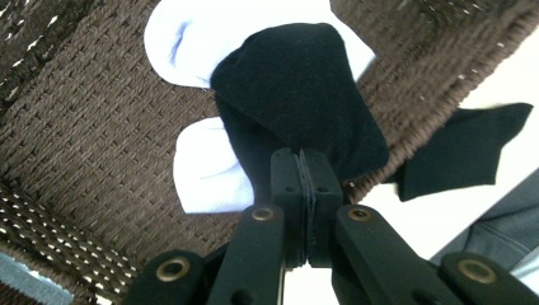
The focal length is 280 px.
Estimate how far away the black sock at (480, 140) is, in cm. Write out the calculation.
Real size ≈ 12.5 cm
Edge pixels: (428, 193), (519, 103)
Size in pixels = √((519 - 428)² + (193 - 103)²) = 128 px
Depth = focal length × real size / size in pixels = 280 × 12.5 / 128 = 27.3 cm
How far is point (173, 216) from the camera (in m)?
0.28
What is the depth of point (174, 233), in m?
0.28
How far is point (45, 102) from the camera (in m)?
0.25
